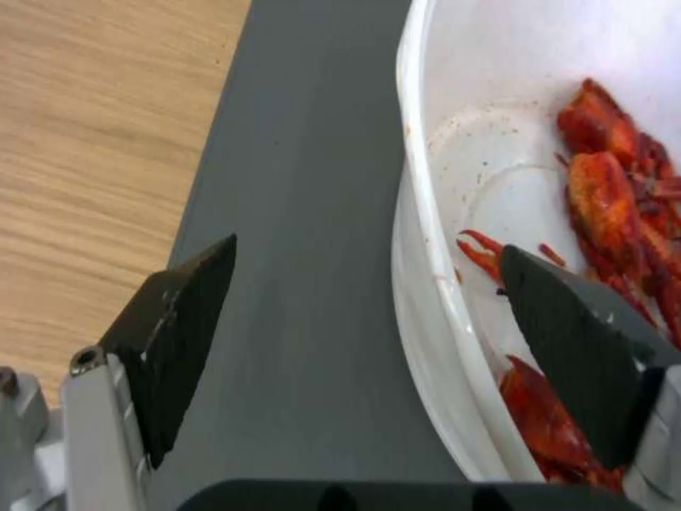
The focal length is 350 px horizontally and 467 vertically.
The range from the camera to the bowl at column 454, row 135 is 21 centimeters.
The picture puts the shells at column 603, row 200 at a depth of 18 centimeters.
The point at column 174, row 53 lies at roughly 22 centimeters from the camera.
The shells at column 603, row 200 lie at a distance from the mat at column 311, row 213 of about 16 centimeters.
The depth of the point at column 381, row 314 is 19 centimeters.
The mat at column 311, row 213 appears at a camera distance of 20 centimeters.
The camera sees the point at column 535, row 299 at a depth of 11 centimeters.
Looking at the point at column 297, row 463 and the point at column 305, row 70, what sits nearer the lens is the point at column 297, row 463.
